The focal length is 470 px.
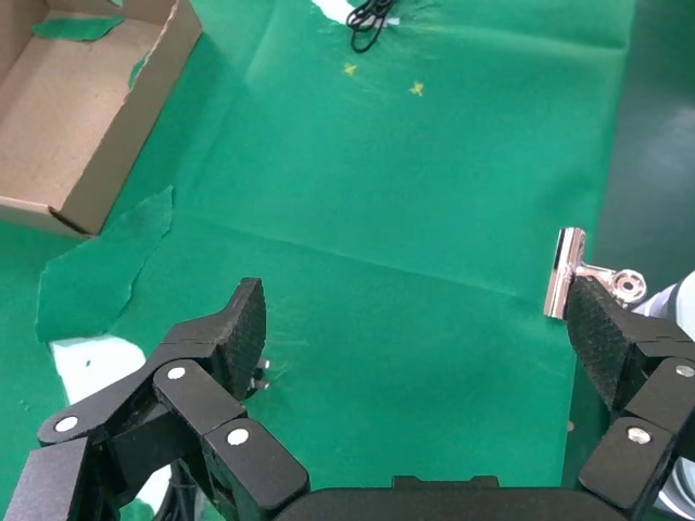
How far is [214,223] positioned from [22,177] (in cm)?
18.8

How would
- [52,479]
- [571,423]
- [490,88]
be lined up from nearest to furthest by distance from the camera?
[52,479] → [571,423] → [490,88]

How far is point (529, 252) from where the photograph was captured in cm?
36.6

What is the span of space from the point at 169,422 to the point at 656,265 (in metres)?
0.378

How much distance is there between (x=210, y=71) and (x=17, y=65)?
7.75 inches

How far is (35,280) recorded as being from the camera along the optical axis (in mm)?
404

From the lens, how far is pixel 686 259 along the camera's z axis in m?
0.352

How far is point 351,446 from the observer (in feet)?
1.092

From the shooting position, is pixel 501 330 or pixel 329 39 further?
pixel 329 39

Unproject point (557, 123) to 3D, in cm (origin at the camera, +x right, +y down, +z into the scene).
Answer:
(18.5, -12.1, 40.2)

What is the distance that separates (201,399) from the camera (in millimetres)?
100

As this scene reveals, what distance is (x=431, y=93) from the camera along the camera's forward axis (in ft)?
1.396

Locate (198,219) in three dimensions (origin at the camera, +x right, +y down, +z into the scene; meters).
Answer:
(-0.124, -0.034, 0.407)

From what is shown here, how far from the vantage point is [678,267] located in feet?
1.150

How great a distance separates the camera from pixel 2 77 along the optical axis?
1.605ft

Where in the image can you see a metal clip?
(568, 271)

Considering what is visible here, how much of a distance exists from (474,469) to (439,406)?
0.048 meters

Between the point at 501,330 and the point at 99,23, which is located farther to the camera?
the point at 99,23
